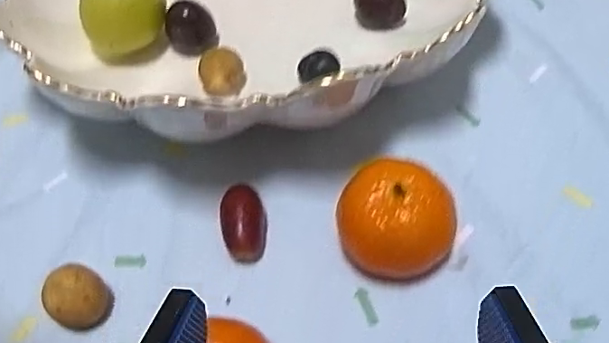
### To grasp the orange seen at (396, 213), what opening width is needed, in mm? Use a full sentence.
Measured across, the orange seen at (396, 213) comes to 46 millimeters.

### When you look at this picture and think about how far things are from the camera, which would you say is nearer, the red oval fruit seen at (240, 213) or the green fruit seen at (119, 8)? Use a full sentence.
Measured from the camera, the closer of the red oval fruit seen at (240, 213) and the green fruit seen at (119, 8) is the red oval fruit.

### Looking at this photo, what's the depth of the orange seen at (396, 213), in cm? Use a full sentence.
In this image, the depth of the orange seen at (396, 213) is roughly 20.2 centimeters.

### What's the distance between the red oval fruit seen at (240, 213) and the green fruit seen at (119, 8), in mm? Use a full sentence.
The 3D distance between the red oval fruit seen at (240, 213) and the green fruit seen at (119, 8) comes to 125 millimeters.

